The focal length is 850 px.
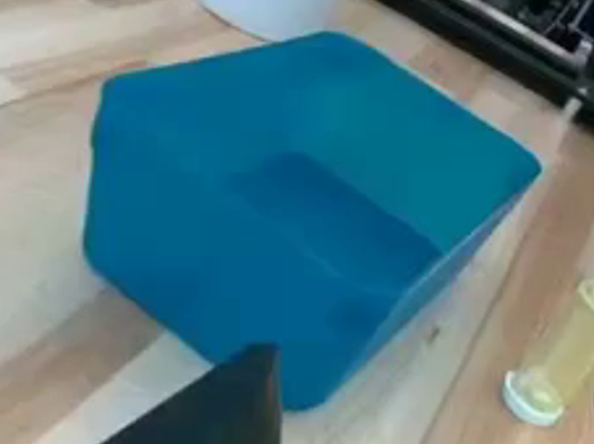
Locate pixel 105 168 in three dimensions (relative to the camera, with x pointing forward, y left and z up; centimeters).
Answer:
(29.0, 6.3, 1.8)

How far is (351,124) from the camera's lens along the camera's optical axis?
1.435ft

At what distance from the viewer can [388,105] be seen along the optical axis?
0.426 m

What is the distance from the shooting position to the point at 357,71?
42.7cm

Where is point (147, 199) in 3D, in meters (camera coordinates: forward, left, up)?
(0.287, 0.049, 0.007)

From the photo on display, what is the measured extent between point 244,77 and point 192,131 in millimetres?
35

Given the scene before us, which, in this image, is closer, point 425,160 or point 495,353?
point 495,353

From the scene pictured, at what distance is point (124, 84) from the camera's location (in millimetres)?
298

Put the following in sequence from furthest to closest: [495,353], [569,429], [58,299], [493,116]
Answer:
[493,116] > [495,353] > [569,429] > [58,299]

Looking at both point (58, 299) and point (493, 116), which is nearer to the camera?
point (58, 299)

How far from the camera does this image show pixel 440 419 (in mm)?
324

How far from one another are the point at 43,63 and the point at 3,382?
208 mm

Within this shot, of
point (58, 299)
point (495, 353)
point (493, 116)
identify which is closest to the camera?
point (58, 299)

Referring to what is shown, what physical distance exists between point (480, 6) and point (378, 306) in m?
0.610

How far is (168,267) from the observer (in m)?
0.294

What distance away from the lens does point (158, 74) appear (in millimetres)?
315

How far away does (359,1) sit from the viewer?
0.727 meters

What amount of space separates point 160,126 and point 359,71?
0.127 metres

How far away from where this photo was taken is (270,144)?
43.2 centimetres

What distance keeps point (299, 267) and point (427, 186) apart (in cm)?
18.0

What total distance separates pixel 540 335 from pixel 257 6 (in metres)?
0.290

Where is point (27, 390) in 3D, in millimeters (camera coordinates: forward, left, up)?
(263, 81, -51)

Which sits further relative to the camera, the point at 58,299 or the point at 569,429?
the point at 569,429
